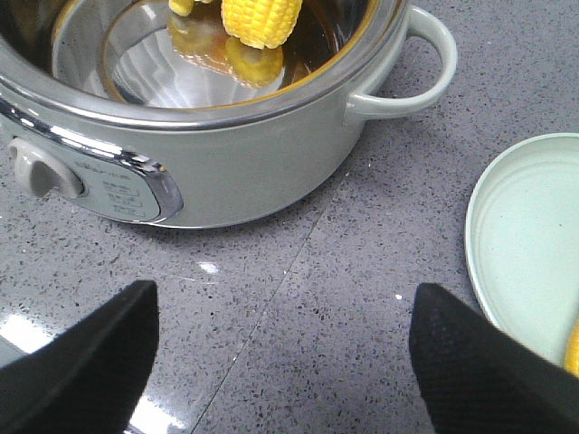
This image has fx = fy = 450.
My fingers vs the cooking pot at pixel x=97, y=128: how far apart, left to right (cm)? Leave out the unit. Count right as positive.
-8.1
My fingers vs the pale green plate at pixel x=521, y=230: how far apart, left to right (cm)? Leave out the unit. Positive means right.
+17.0
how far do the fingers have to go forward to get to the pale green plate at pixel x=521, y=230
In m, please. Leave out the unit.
0.196
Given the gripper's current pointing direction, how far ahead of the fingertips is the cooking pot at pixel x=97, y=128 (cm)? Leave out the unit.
9.1
